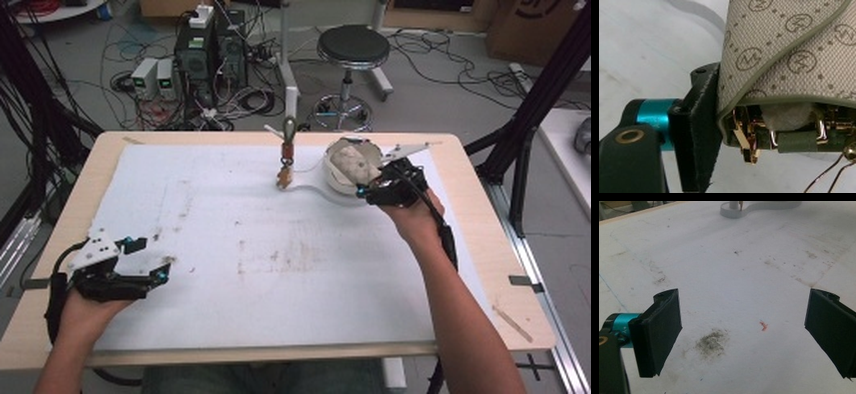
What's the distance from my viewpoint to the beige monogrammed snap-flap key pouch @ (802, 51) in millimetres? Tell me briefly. Close to 86 mm.
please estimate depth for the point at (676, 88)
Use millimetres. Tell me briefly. Estimated at 223 mm.
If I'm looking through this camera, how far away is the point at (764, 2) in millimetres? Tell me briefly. Maybe 100 mm.
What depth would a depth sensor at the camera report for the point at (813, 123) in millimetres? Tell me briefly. Roughly 91 mm from the viewpoint.
